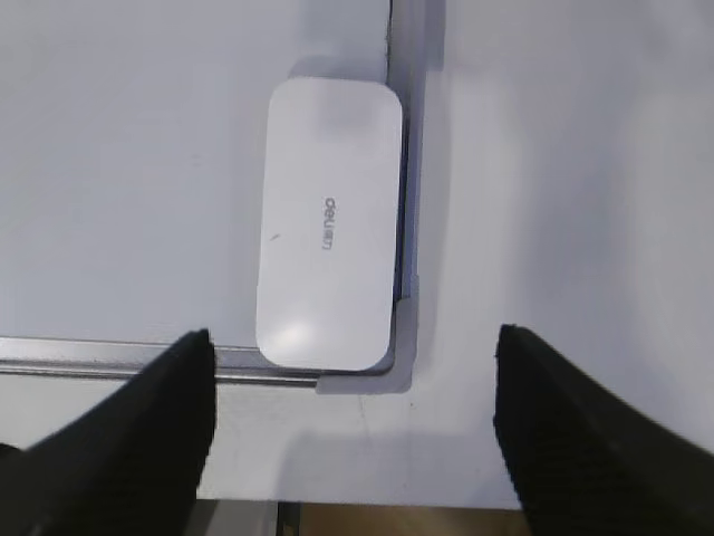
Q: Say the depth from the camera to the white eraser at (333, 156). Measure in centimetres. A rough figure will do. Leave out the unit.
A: 25
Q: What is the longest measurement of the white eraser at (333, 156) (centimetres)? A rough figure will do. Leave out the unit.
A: 13
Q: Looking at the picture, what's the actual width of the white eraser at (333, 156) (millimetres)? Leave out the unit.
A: 60
